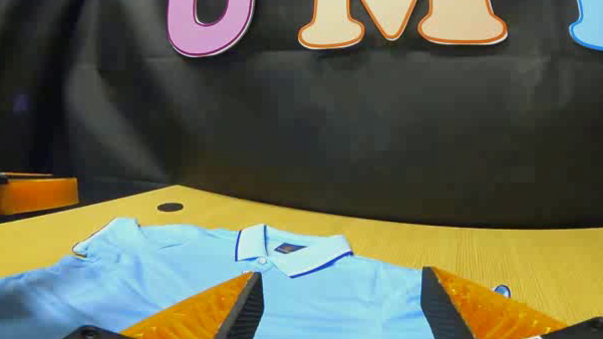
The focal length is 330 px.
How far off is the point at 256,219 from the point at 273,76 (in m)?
0.29

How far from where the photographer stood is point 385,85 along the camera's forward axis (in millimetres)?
501

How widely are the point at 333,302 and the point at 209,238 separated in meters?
0.23

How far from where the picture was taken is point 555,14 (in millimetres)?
353

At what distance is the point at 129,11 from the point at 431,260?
3.015ft

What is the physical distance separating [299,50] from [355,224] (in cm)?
36.0

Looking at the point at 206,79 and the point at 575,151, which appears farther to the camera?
the point at 206,79

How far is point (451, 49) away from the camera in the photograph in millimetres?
444

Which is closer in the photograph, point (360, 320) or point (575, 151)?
point (360, 320)

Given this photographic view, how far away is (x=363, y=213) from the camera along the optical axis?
22.82 inches

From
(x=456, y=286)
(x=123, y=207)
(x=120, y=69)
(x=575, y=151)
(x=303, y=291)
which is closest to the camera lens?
(x=456, y=286)

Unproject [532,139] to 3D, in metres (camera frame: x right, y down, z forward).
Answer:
(0.373, -0.045, 0.425)

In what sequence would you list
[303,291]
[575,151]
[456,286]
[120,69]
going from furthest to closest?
[120,69] > [575,151] > [303,291] > [456,286]

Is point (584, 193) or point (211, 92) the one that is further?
point (211, 92)

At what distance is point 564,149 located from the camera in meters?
0.40

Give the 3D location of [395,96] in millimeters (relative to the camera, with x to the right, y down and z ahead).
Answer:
(154, -134, 499)

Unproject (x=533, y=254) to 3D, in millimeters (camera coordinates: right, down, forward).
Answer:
(326, 153, 364)

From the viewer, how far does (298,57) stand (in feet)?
1.79

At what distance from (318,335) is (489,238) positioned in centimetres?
34.0

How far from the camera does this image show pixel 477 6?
0.41 meters

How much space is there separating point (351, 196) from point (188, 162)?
376mm

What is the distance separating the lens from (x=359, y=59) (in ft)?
1.66

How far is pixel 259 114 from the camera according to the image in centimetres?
60.3
